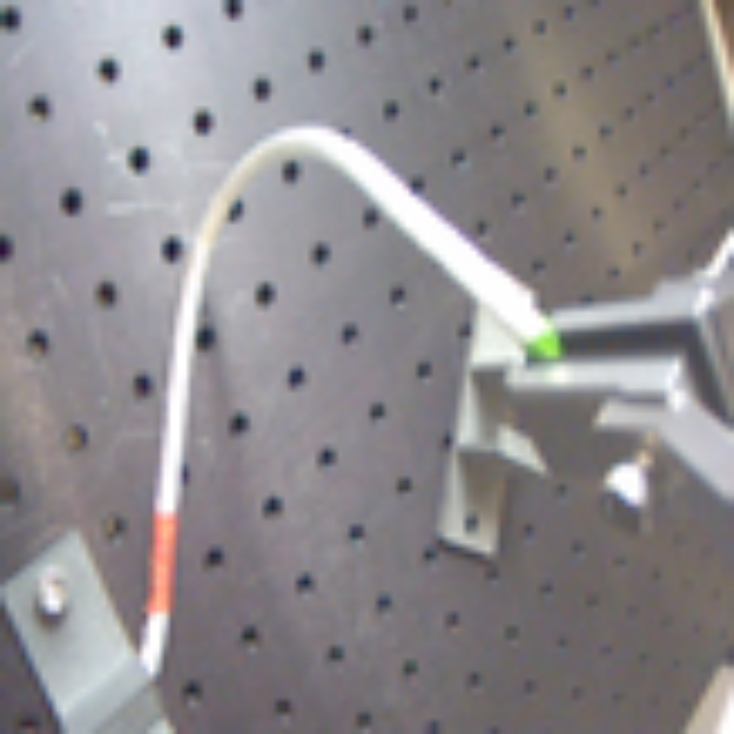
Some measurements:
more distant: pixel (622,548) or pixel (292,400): pixel (622,548)
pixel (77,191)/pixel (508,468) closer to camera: pixel (77,191)
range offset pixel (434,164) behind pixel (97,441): 7 cm
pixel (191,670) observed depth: 22 cm
